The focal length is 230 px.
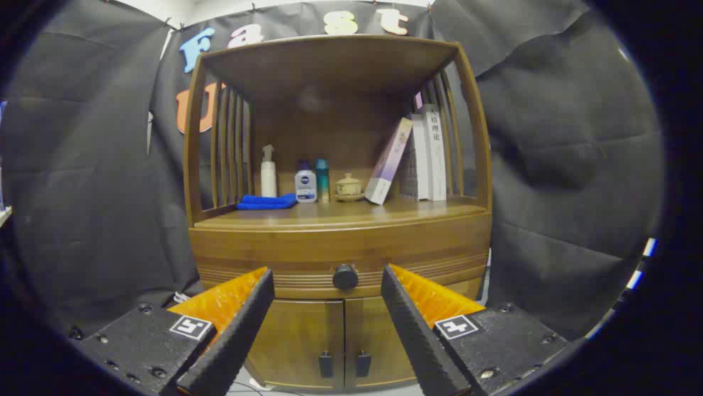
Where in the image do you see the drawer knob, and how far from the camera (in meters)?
[345, 275], 0.312 meters

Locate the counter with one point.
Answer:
(337, 213)

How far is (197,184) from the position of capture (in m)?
0.346

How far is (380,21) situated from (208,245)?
146.7cm

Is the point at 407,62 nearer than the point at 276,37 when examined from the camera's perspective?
Yes

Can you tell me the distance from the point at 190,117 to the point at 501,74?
108.0cm

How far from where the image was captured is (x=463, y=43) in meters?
0.799

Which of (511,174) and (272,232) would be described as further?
(511,174)

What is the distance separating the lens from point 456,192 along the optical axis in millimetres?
494

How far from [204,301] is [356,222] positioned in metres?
0.286

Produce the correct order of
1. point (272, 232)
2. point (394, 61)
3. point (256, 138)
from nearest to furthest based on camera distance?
point (272, 232) → point (394, 61) → point (256, 138)

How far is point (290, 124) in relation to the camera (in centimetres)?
66.1

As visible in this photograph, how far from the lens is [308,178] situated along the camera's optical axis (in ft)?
2.105

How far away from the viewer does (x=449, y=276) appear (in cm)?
35.9

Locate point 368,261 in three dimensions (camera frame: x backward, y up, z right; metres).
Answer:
(-0.348, -0.115, 0.029)

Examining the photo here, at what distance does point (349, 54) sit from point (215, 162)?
0.389 metres

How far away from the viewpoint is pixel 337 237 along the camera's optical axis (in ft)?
1.122

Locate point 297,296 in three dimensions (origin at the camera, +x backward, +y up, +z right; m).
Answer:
(-0.345, -0.193, -0.087)

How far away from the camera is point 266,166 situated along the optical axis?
62.1cm
